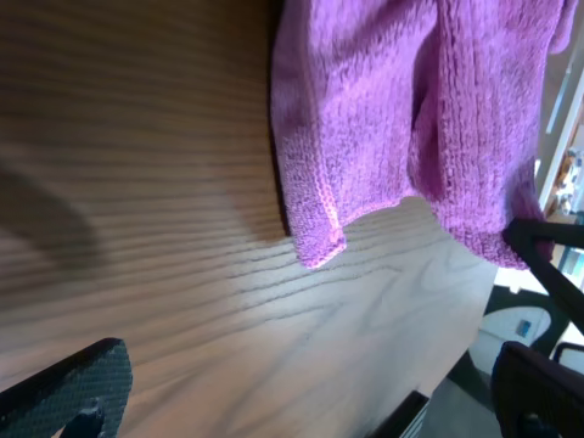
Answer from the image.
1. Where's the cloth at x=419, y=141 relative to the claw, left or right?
Going by the photo, right.
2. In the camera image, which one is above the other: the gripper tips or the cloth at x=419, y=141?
The cloth at x=419, y=141 appears above the gripper tips in the camera image.
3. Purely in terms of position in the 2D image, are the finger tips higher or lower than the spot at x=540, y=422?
The finger tips are higher in the 2D image.
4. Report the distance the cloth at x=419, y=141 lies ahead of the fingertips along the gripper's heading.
Looks like 0.156 metres.
